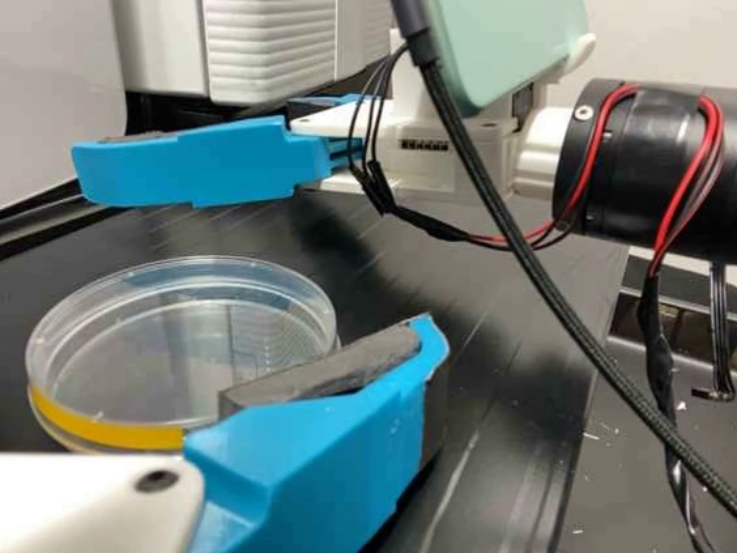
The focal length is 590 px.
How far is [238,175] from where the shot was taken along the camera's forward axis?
236mm

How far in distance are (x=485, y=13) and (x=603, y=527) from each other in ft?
0.887

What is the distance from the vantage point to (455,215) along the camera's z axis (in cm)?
32.9

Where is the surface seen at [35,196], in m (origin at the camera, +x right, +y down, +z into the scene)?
(-0.174, -0.042, 0.305)

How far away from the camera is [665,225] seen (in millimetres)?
169

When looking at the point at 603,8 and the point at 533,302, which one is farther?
the point at 603,8

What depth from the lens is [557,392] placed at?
7.62 inches

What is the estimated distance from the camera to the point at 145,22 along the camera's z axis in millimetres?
349

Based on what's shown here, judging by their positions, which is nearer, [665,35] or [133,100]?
[133,100]

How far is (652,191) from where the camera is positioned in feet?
0.583

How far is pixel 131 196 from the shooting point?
0.235m

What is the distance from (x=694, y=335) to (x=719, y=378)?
222 millimetres

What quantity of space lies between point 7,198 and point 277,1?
0.190 m

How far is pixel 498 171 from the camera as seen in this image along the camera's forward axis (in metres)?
0.203

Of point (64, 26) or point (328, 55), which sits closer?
point (64, 26)

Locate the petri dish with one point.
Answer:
(179, 336)

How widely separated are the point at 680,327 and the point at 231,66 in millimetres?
382

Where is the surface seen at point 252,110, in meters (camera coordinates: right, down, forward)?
(-0.075, -0.108, 0.378)
